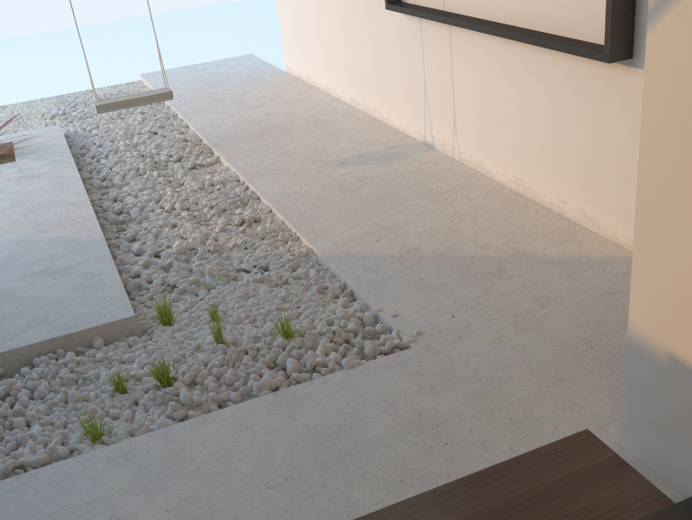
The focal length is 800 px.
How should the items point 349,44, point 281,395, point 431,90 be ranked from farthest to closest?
point 349,44 → point 431,90 → point 281,395

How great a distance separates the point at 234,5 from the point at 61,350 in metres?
14.7

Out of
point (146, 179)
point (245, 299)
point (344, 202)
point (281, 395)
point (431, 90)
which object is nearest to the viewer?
point (281, 395)

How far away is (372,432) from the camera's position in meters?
2.36

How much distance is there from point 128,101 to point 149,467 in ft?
10.3

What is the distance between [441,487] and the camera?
196cm

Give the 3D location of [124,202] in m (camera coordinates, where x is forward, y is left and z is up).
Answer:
(4.47, 1.20, 0.31)

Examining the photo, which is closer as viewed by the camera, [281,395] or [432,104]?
[281,395]

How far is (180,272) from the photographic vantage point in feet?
11.6

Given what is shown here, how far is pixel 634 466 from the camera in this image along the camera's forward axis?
6.85 feet

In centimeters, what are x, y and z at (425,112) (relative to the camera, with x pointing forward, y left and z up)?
(471, -46, 85)

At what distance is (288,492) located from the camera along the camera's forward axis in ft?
7.10

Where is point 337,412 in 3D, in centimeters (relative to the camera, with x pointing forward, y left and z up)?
(247, 3, -47)

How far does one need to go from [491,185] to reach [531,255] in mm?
854

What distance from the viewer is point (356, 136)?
511 centimetres

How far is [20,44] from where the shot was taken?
1492 cm

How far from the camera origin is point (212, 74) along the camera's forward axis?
7292mm

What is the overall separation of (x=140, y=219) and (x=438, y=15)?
72.2 inches

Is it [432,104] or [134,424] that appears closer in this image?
[134,424]

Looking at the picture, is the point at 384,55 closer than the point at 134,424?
No

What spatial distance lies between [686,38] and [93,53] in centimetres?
1283

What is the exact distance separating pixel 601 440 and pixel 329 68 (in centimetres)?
436

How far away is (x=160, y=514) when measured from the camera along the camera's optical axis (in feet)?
7.03
